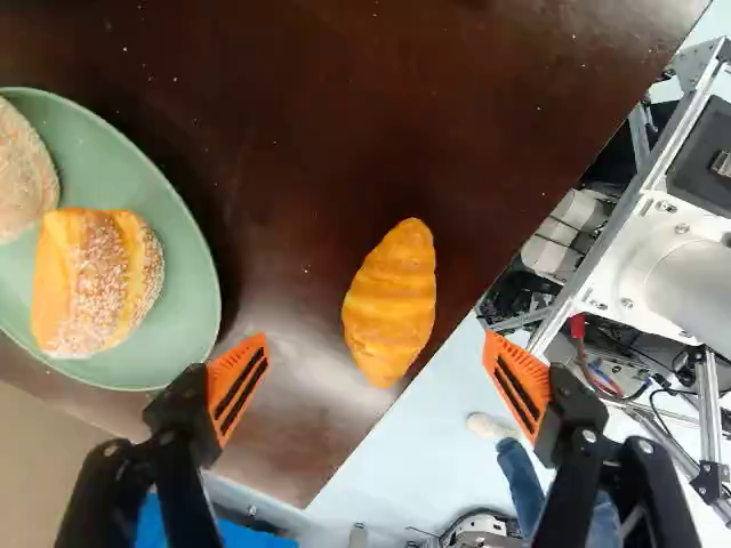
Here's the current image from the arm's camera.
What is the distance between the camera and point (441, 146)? About 17.7cm.
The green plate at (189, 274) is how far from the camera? About 21.9cm.
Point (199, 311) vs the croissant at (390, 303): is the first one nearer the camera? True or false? False.
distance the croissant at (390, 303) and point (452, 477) About 173.1cm.
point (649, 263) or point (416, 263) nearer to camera Point (416, 263).
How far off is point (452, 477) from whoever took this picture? About 148.3cm.
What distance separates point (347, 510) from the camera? About 168.4cm.
